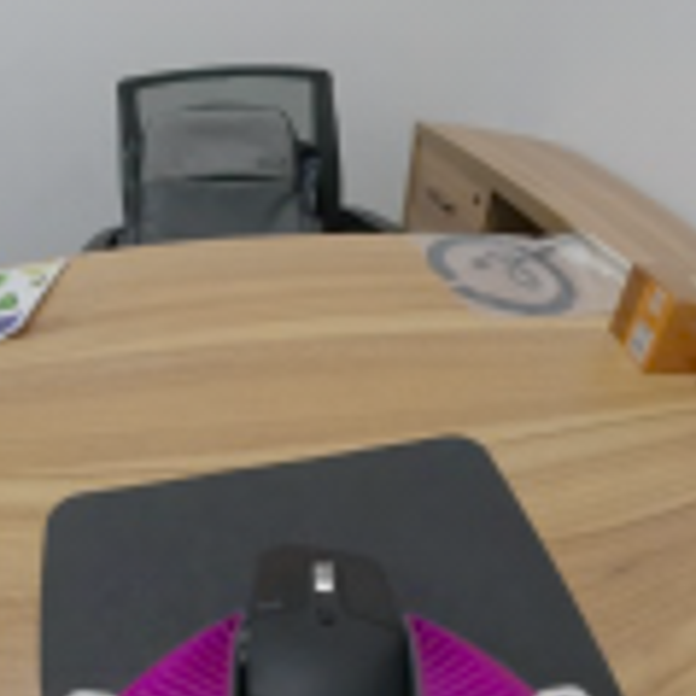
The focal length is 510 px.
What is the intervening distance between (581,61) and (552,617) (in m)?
1.52

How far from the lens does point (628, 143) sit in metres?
1.11

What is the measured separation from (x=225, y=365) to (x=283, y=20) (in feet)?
4.50

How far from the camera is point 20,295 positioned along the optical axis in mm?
405

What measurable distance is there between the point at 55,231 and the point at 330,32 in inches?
41.75

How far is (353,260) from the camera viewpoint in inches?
19.63

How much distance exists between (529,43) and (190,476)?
5.809 ft

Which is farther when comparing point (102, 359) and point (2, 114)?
point (2, 114)

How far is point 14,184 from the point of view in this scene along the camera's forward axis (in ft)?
4.34

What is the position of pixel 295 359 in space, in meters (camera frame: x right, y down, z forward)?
(-0.036, 0.008, 0.357)

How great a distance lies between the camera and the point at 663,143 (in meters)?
0.99

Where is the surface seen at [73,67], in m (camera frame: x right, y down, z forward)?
(-0.788, -0.882, 1.184)

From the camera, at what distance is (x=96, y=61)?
1.20 m

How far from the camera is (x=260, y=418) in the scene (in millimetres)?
306

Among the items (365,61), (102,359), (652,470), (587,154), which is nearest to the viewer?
(652,470)

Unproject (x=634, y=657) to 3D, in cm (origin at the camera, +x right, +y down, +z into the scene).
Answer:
(14.8, 14.8, 19.2)

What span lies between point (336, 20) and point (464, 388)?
1.41m

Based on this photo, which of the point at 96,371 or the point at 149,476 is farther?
the point at 96,371

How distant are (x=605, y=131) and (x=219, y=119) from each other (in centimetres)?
101.2

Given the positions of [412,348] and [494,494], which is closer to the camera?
[494,494]

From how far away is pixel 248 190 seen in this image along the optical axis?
836 millimetres

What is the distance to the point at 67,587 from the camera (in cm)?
19.5

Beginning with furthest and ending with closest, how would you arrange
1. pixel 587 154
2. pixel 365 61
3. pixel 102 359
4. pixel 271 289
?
pixel 365 61 → pixel 587 154 → pixel 271 289 → pixel 102 359
